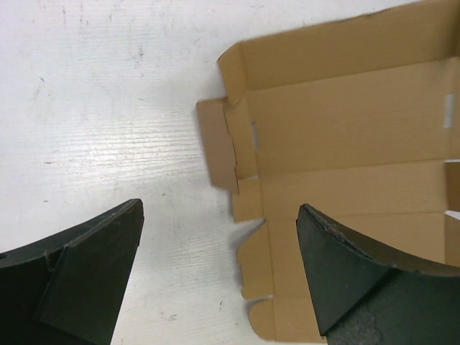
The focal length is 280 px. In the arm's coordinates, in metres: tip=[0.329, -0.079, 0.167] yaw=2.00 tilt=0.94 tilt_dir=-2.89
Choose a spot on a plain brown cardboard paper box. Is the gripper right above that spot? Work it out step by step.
Plain brown cardboard paper box: pixel (338, 118)
Where the gripper would land: (190, 196)
Error right in the picture ≈ 0.146 m
Error up in the picture ≈ 0.083 m
Picture right, in the arm's axes = (cos(yaw), sin(yaw)) = (cos(2.00), sin(2.00)) = (-0.416, 0.909)
Picture up, in the arm's axes = (-sin(yaw), cos(yaw)) = (-0.909, -0.416)
Move = error right · picture right + error up · picture up = 0.146 · (-0.416, 0.909) + 0.083 · (-0.909, -0.416) = (-0.136, 0.098) m
New position = tip + move = (0.329, -0.079) + (-0.136, 0.098) = (0.193, 0.019) m
Length of the move = √((-0.136)² + 0.098²) = 0.168 m
Lined up (within 0.02 m)? 0.168 ≥ 0.02, so no
